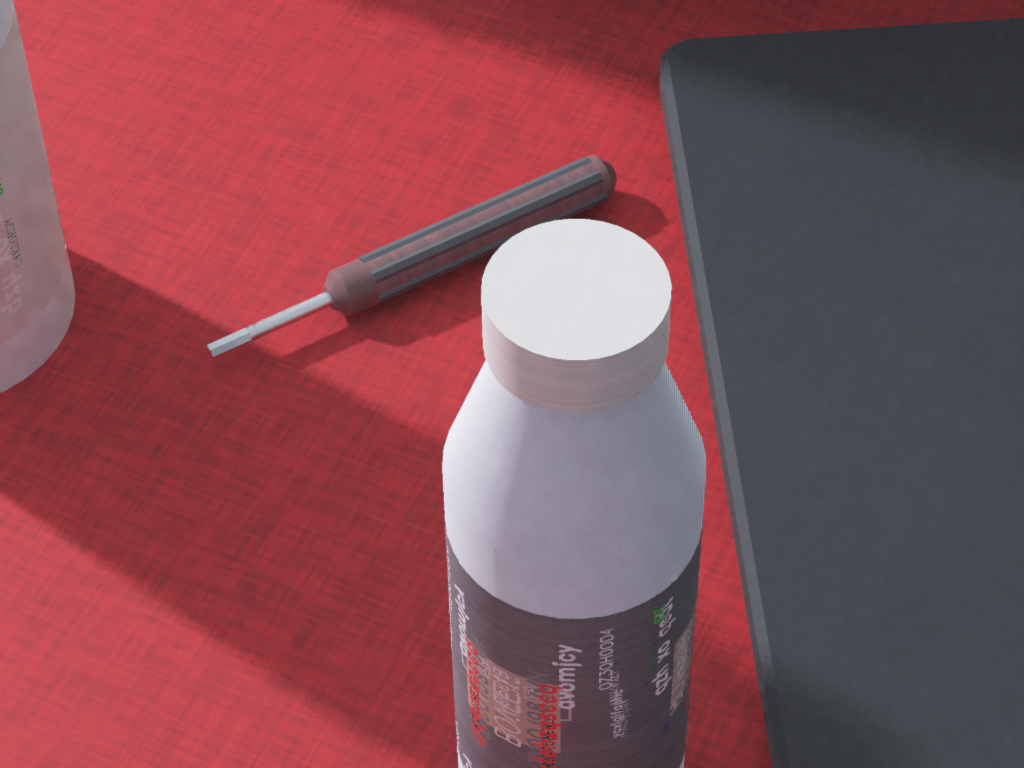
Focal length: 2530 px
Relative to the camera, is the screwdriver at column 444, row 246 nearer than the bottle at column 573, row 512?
No

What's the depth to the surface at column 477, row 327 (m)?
0.587

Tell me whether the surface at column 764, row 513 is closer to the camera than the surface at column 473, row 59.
Yes

